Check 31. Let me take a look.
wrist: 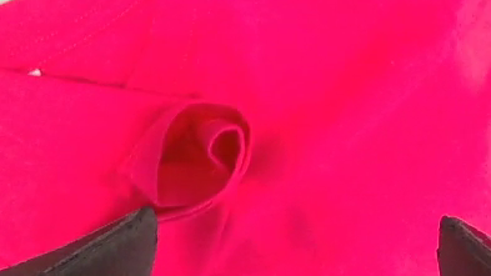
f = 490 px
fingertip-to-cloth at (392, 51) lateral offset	4.6cm right
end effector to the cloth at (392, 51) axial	13.5cm
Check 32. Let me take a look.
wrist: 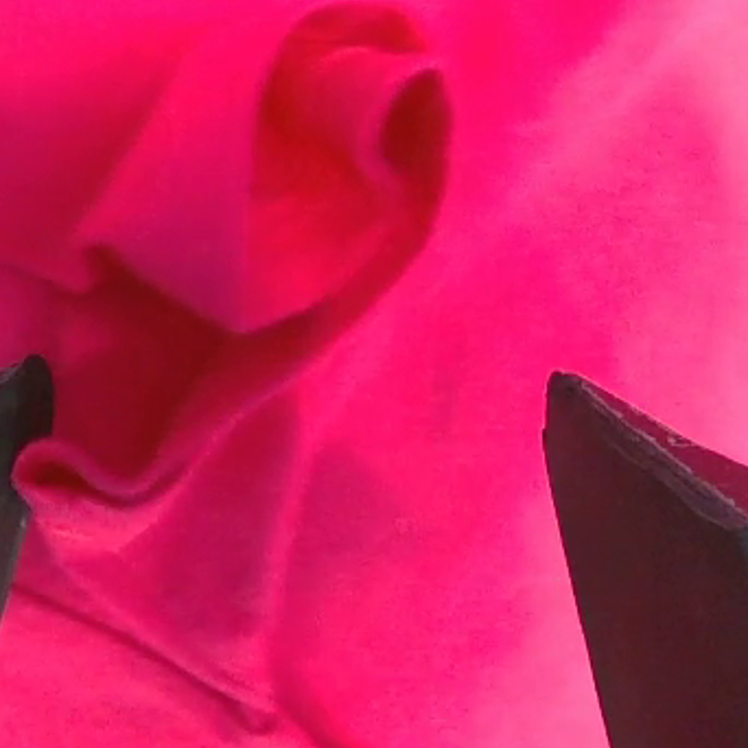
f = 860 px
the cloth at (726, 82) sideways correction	9.5cm right
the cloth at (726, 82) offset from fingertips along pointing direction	7.9cm
